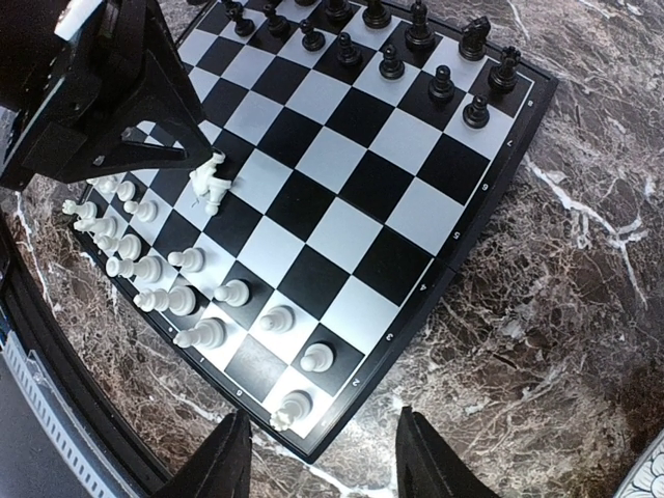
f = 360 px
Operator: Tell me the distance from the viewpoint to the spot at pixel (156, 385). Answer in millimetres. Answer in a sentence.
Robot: The range from the camera to the spot at pixel (156, 385) is 239 millimetres.
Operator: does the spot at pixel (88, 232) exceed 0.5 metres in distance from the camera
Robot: nope
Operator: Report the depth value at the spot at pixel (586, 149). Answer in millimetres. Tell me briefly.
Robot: The depth of the spot at pixel (586, 149) is 177 millimetres.
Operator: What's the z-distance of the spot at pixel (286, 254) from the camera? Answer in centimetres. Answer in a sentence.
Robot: The distance from the camera to the spot at pixel (286, 254) is 20.3 centimetres.
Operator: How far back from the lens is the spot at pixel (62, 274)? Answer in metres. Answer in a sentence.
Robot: From where the picture was taken, the spot at pixel (62, 274) is about 0.280 metres away.
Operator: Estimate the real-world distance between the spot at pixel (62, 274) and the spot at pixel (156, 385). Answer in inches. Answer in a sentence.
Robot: The spot at pixel (62, 274) and the spot at pixel (156, 385) sit about 6.0 inches from each other.
